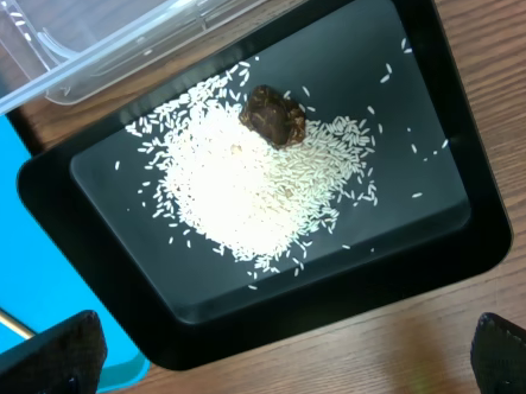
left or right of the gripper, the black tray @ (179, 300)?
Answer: Left.
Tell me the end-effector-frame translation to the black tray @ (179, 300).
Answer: Left 3.5in, down 5.7in, forward 7.1in.
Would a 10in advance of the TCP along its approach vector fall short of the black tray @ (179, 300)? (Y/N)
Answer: N.
